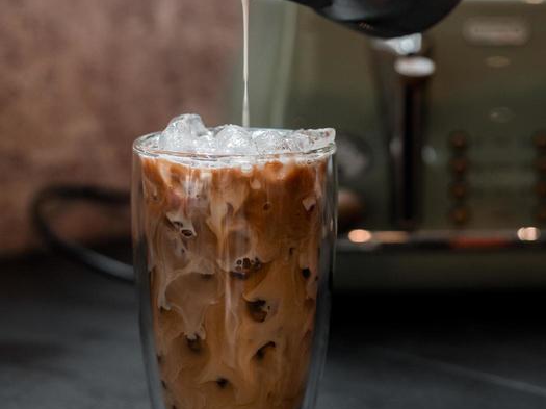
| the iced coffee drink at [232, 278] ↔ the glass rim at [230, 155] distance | 5 cm. |
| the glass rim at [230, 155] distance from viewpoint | 65 cm. |
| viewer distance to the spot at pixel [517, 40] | 89 cm. |
